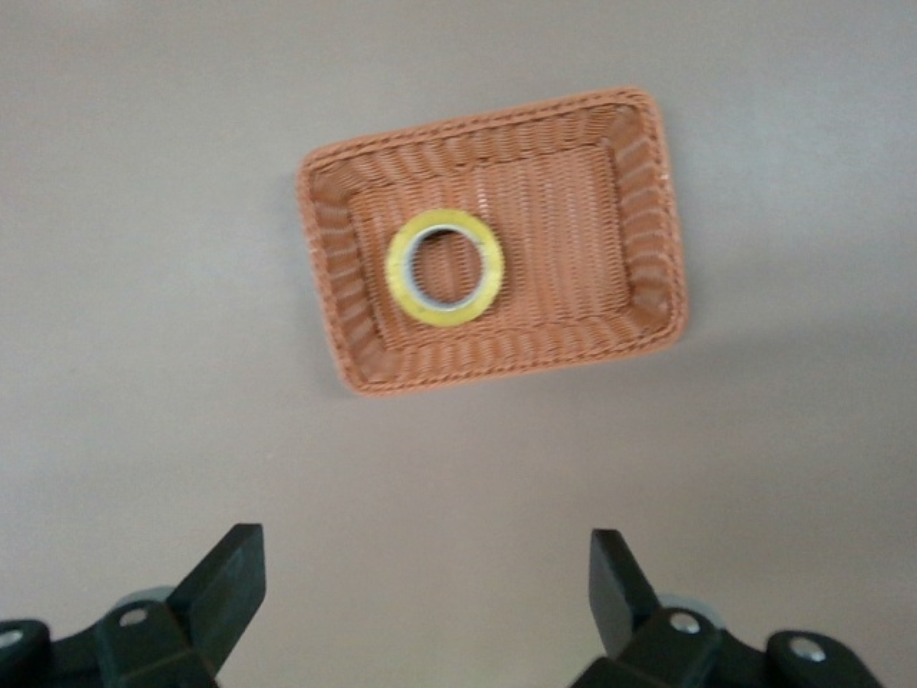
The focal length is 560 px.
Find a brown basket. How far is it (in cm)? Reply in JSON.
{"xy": [565, 175], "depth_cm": 56.5}
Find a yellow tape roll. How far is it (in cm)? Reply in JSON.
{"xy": [424, 308], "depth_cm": 54.2}
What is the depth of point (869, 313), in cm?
57.8
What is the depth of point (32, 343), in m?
0.624
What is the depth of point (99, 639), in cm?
10.0
